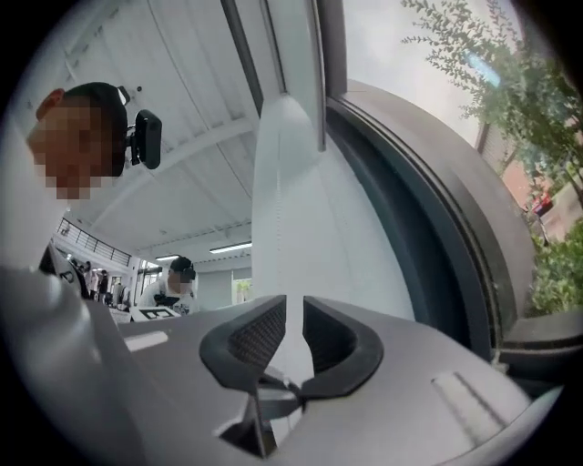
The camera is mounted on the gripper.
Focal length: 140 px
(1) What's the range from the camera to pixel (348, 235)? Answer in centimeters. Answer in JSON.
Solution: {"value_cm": 21.5}
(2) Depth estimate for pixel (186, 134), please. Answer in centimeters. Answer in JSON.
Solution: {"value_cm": 111.5}
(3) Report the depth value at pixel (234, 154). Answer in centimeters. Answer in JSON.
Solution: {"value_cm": 148.5}
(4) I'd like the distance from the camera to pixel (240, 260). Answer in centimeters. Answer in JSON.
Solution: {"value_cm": 379.0}
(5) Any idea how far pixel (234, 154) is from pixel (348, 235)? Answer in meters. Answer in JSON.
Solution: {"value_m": 1.773}
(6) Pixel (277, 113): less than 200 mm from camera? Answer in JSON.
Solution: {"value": false}
